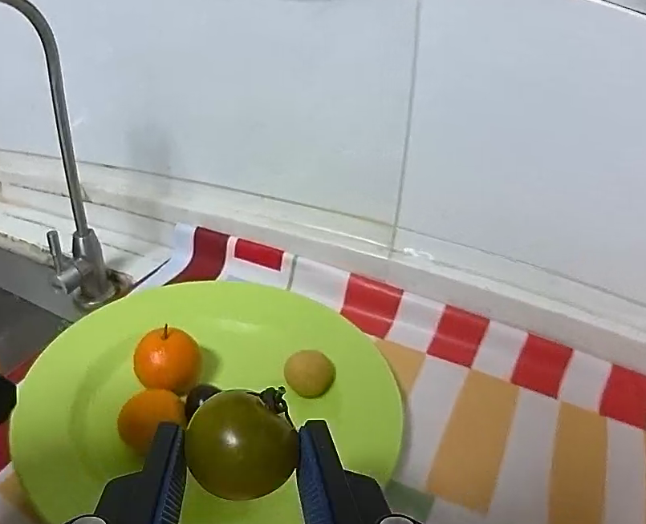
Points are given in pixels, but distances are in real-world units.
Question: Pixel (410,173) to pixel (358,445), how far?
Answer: That's roughly 18.3 cm.

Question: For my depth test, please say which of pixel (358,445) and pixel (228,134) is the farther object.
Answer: Pixel (228,134), I'd say.

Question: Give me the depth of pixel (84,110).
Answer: About 41.6 cm from the camera.

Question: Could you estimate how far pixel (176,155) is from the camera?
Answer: 40.1 cm.

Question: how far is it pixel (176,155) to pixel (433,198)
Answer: It's about 21.5 cm.

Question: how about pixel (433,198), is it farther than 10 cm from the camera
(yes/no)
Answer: yes

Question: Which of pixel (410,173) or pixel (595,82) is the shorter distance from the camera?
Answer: Pretty sure it's pixel (595,82).

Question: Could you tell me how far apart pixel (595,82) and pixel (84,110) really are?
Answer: ~42.2 cm

